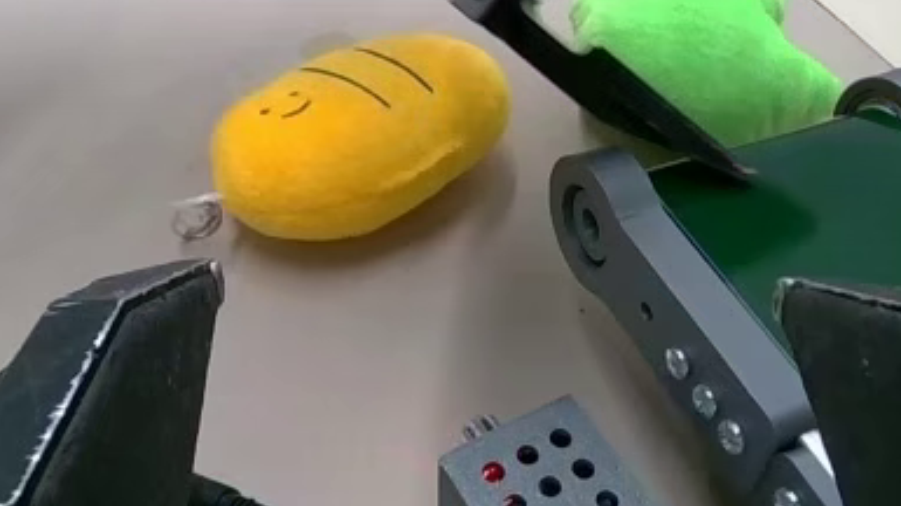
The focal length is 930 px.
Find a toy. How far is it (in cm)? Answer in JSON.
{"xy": [340, 146], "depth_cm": 28.9}
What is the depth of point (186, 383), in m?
0.090
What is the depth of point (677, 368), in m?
0.219
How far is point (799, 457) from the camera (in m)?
0.190
